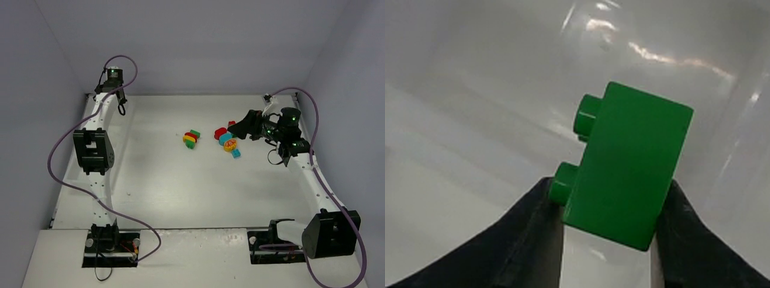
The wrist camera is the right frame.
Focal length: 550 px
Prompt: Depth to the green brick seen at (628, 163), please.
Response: Close to 12.1cm.

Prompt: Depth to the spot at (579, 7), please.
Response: Close to 26.7cm.

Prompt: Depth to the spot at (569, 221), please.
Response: Close to 12.0cm.

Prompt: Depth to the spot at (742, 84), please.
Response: Close to 24.9cm.

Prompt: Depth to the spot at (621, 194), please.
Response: Close to 11.9cm.

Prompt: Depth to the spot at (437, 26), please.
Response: Close to 27.7cm.

